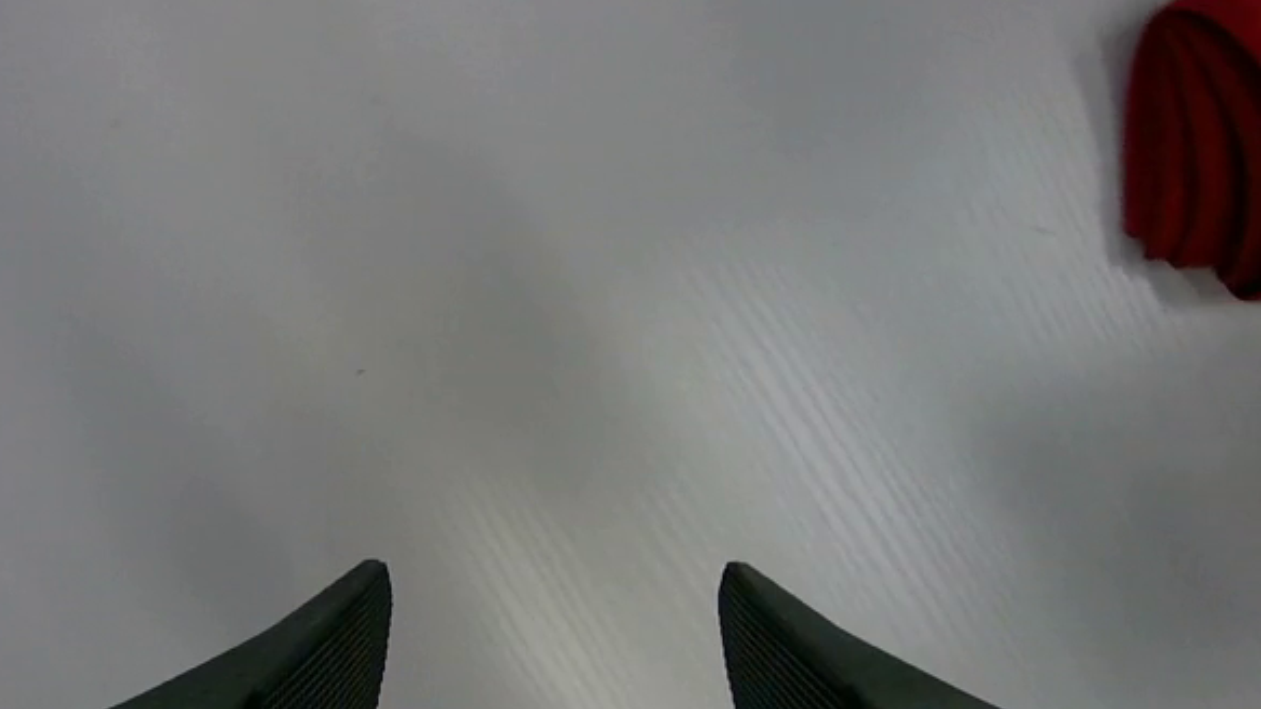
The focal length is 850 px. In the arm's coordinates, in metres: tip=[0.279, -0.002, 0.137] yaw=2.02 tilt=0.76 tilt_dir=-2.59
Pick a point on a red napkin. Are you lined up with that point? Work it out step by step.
Red napkin: pixel (1190, 202)
Where the gripper would land if lowered straight down: (591, 486)
Error right in the picture ≈ 0.165 m
Error up in the picture ≈ 0.084 m
Picture right, in the arm's axes = (cos(yaw), sin(yaw)) = (cos(2.02), sin(2.02)) = (-0.434, 0.901)
Picture up, in the arm's axes = (-sin(yaw), cos(yaw)) = (-0.901, -0.434)
Move = error right × picture right + error up × picture up = 0.165 × (-0.434, 0.901) + 0.084 × (-0.901, -0.434) = (-0.147, 0.112) m
New position = tip + move = (0.279, -0.002) + (-0.147, 0.112) = (0.132, 0.110) m
Distance to move = √((-0.147)² + 0.112²) = 0.185 m
Lined up (within 0.02 m)? 0.185 ≥ 0.02, so no
